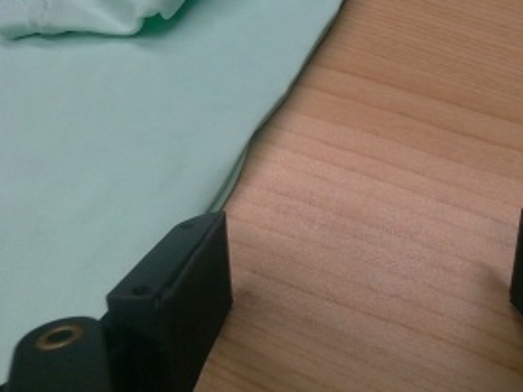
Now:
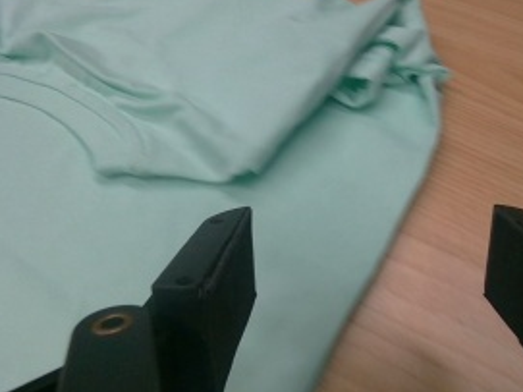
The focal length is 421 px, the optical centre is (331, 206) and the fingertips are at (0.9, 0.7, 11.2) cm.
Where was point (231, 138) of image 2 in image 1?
out of view
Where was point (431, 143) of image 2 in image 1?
out of view
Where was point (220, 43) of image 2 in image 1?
out of view
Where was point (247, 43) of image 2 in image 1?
out of view
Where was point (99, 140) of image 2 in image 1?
out of view
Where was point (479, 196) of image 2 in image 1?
[397, 29]
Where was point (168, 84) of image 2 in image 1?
out of view
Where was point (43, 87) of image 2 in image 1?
out of view
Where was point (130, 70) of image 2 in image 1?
out of view
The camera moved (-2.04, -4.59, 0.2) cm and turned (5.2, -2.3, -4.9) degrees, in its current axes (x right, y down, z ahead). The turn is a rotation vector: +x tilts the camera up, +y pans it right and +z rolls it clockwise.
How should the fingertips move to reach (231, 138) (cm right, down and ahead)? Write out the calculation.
In image 1: out of view, so can't triangulate
Depth by eye ≈ 17.3 cm
Right of the camera = (x - centre x) × depth / focal length = (231 - 331) × 17.3 / 421 = -4.1 cm
Down from the camera = (y - centre y) × depth / focal length = (138 - 206) × 17.3 / 421 = -2.8 cm
Offset = (right, down, depth) - fingertips = (-4.1, -2.8, 17.3) - (0.9, 0.7, 11.2) = (-5.0, -3.5, 6.1) cm
Between the fingers? no
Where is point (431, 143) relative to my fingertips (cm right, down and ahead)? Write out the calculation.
In image 1: out of view, so can't triangulate
Depth by eye ≈ 17.3 cm
Right of the camera = (x - centre x) × depth / focal length = (431 - 331) × 17.3 / 421 = 4.1 cm
Down from the camera = (y - centre y) × depth / focal length = (143 - 206) × 17.3 / 421 = -2.6 cm
Offset = (right, down, depth) - fingertips = (4.1, -2.6, 17.3) - (0.9, 0.7, 11.2) = (3.2, -3.3, 6.1) cm
Between the fingers? no
